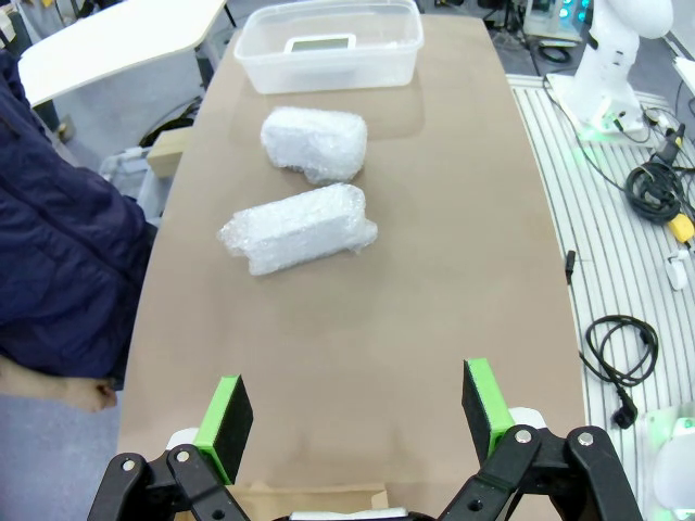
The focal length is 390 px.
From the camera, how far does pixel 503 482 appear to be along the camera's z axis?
0.248 ft

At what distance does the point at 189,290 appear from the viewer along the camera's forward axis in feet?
1.697

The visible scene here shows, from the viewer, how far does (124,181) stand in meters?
1.849

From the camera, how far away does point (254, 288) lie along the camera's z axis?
51.1 centimetres

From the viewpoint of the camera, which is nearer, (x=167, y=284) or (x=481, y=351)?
(x=481, y=351)

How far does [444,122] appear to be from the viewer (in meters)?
0.617

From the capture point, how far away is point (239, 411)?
0.128 meters

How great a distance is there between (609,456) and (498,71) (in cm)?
77.6

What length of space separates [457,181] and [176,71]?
2.482 m

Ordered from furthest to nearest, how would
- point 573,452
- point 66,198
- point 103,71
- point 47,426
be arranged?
point 47,426 > point 103,71 > point 66,198 > point 573,452

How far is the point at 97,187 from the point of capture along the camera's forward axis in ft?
1.833

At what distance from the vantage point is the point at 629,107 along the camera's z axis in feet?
2.273

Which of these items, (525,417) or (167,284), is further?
(167,284)

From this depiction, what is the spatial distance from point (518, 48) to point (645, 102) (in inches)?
63.53

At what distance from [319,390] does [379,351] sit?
0.084 m

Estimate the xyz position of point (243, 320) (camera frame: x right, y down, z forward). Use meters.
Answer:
(-0.137, 0.070, 0.492)

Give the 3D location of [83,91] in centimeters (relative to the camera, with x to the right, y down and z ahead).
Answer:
(-210.1, -137.1, 237.2)

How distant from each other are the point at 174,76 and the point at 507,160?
245.3 centimetres

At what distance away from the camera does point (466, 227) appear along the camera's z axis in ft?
1.720

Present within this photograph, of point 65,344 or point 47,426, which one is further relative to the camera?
point 47,426

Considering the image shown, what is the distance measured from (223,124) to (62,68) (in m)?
0.867

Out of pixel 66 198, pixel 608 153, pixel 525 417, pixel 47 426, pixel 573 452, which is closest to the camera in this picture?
pixel 573 452

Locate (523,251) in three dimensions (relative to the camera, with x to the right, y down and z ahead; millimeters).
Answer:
(236, -20, 502)
